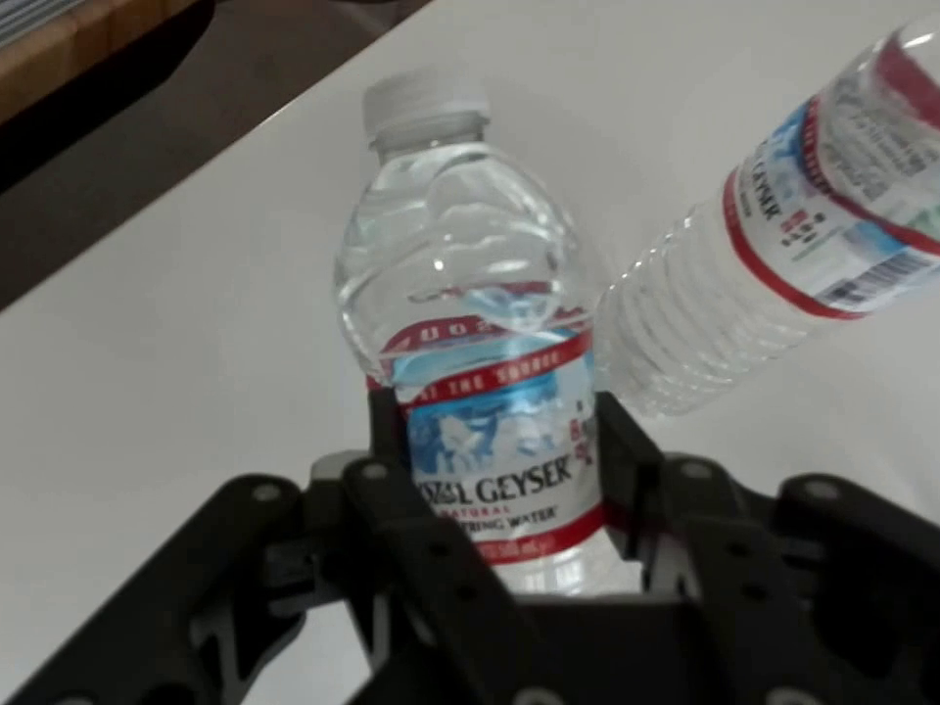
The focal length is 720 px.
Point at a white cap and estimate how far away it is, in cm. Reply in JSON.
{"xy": [431, 91], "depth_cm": 16.6}
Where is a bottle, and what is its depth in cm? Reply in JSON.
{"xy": [844, 216], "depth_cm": 19.5}
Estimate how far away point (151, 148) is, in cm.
124.1
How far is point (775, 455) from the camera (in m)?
0.323
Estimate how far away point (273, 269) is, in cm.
30.1
